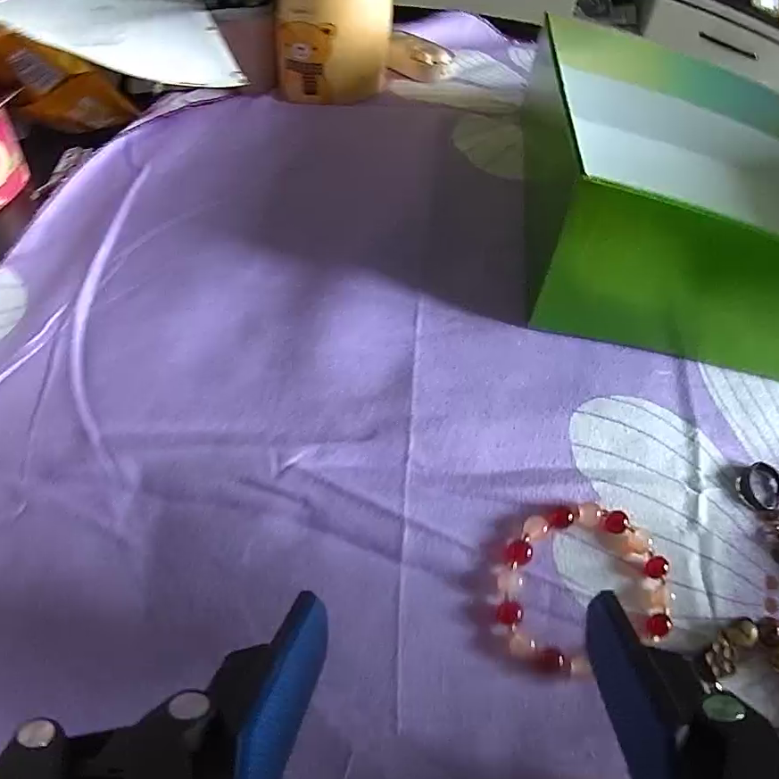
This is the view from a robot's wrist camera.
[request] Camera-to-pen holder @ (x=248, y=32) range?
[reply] 24.0 cm
